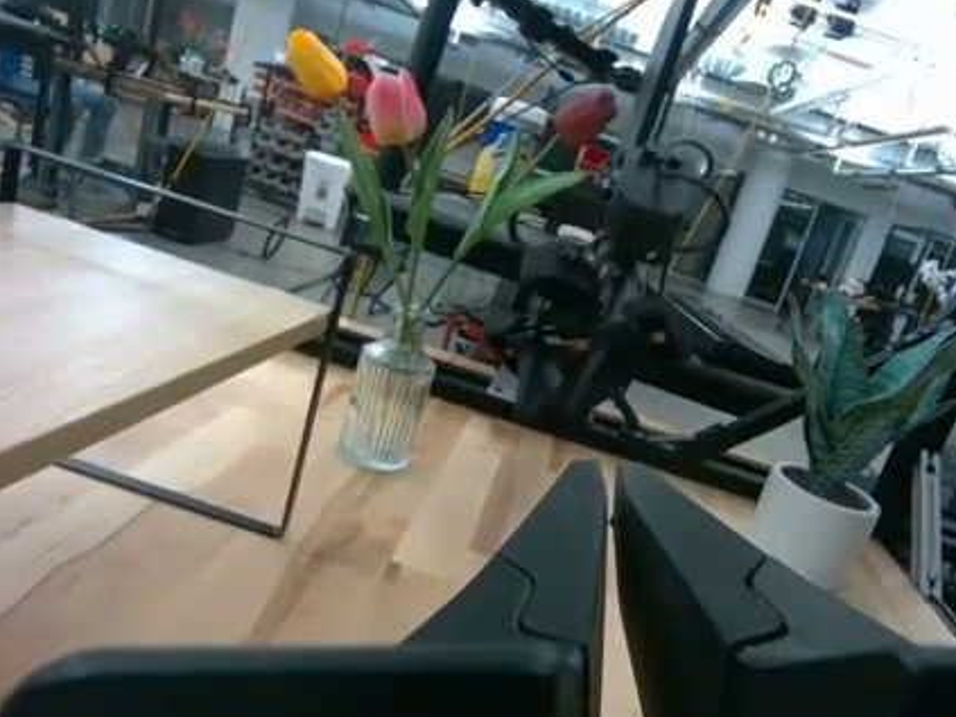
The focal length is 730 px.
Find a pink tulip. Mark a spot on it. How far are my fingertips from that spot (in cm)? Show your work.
Where the fingertips would meet: at (612, 494), depth ≈ 11.0 cm
Pink tulip: at (394, 102), depth ≈ 53.6 cm
Forward = object depth - fingertip depth = 53.6 - 11.0 = 42.6 cm
Right of the fingertips ≈ -12.0 cm
Down from the fingertips ≈ -21.2 cm
Total distance = √(forward² + right² + down²) = √(42.6² + (-12.0)² + (-21.2)²) = 49.1 cm
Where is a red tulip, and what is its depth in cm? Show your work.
Pixel: (586, 114)
Opposite edges: (564, 139), (606, 89)
Apparent size = √((606 - 564)² + (139 - 89)²) = 65 px
Physical size ≈ 5.6 cm
Distance = focal length × physical size / apparent size = 730 × 5.6 / 65 = 62.9 cm
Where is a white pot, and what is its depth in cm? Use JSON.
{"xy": [812, 530], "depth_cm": 61.9}
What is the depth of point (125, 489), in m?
0.434
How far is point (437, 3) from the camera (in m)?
0.979
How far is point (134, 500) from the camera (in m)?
0.424
